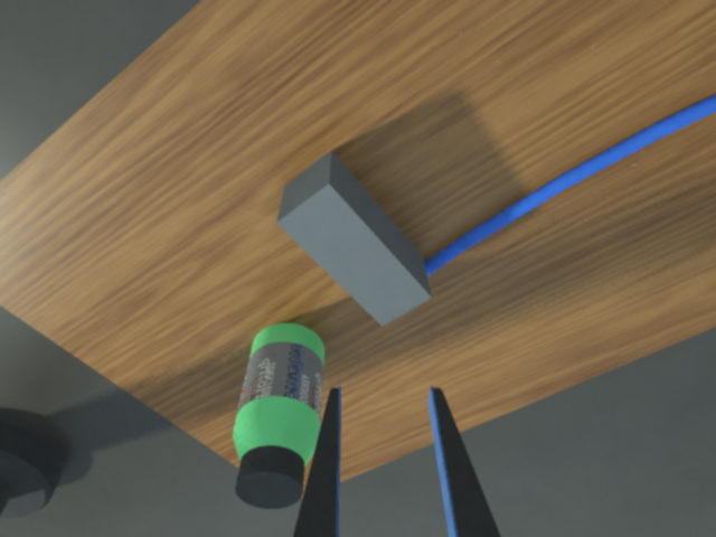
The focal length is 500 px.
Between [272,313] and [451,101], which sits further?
[272,313]

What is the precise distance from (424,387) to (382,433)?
5.3 centimetres

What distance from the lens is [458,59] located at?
20.1cm

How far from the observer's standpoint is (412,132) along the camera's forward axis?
0.716 ft

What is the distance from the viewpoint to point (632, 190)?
0.775 feet

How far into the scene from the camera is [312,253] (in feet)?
0.700

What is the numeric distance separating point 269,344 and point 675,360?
0.803 feet

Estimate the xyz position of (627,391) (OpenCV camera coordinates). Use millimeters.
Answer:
(173, 79, 320)

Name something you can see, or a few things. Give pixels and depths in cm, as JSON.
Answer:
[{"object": "bottle", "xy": [279, 415], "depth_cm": 23.1}, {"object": "block", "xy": [354, 239], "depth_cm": 21.0}]

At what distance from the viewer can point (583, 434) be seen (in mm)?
346

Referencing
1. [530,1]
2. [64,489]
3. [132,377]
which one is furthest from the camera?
[64,489]

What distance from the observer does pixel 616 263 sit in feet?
0.856

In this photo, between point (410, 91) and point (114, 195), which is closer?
point (410, 91)

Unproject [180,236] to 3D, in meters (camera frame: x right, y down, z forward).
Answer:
(-0.088, -0.016, 0.247)

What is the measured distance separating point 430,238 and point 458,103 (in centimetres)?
6.8

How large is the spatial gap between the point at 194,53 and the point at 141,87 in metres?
0.028

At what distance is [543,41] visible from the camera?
0.198 meters

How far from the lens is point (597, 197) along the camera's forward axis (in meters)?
0.238
